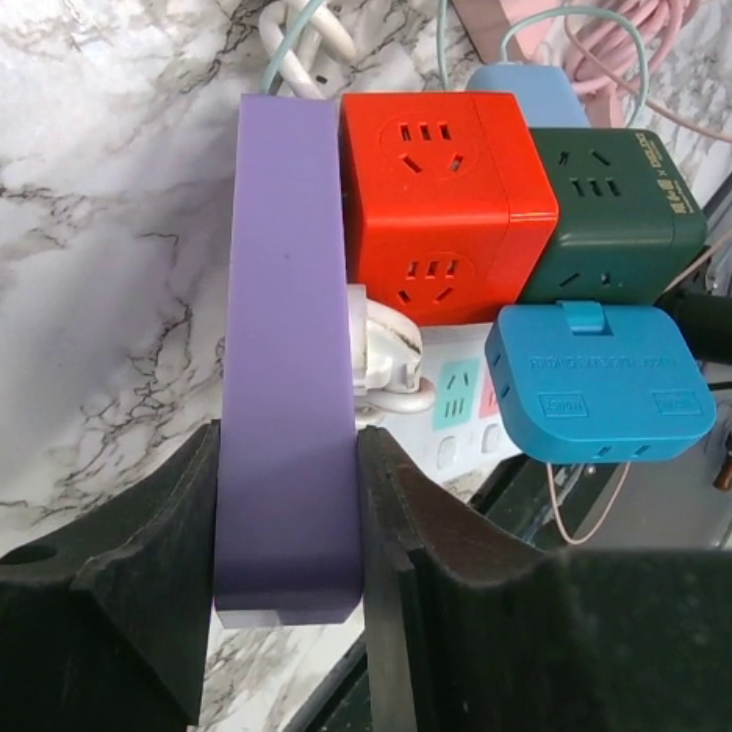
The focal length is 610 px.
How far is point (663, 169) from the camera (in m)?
0.204
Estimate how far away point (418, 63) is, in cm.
29.6
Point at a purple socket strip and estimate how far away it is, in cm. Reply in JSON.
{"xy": [287, 373], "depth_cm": 14.4}
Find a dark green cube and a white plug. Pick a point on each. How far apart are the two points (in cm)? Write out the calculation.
Dark green cube: pixel (612, 208), depth ≈ 19.3 cm
White plug: pixel (387, 346), depth ≈ 17.5 cm
Difference across the image ≈ 8.6 cm
Depth difference = 19.3 - 17.5 = 1.8 cm
Distance = √(difference across the image² + depth difference²) = √(8.6² + 1.8²) = 8.8 cm
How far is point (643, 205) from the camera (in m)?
0.195
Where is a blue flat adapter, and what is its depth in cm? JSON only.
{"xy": [596, 380], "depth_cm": 19.2}
